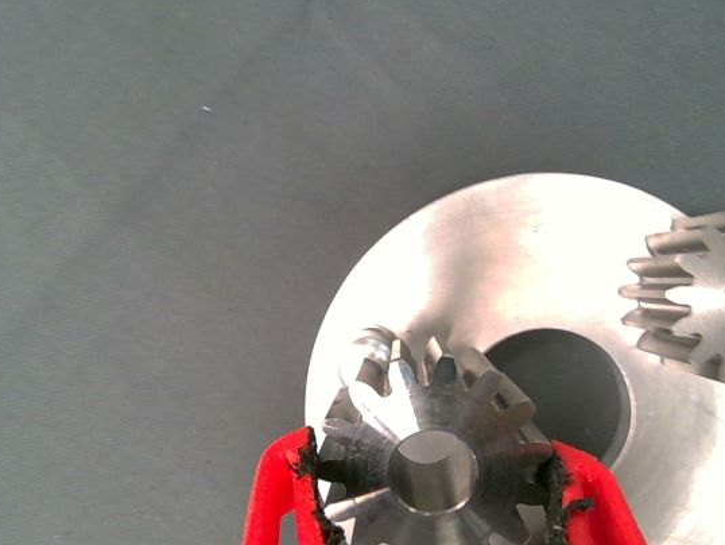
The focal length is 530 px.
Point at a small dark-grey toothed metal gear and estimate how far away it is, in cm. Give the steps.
Position in the image: (716, 292)
Opposite edges: (710, 215), (710, 377)
Apparent size = 377 - 215 = 162 px
Actual size ≈ 3.8 cm
Depth = focal length × actual size / apparent size = 530 × 3.8 / 162 = 12.4 cm
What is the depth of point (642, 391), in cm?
14.7
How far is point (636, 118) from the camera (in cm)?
14.7
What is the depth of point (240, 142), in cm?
15.1
